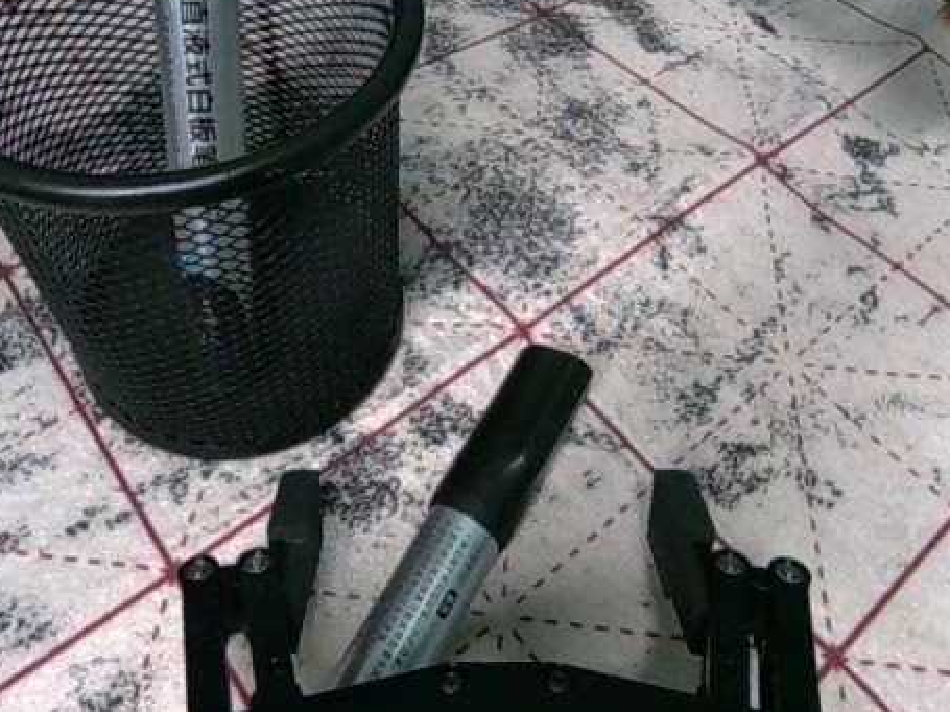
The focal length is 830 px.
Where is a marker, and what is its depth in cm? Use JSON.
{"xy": [487, 487], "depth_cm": 17.4}
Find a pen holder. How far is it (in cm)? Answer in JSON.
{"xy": [24, 46], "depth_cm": 17.2}
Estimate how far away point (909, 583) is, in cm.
18.1
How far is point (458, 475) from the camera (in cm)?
17.7
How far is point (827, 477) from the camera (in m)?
0.20
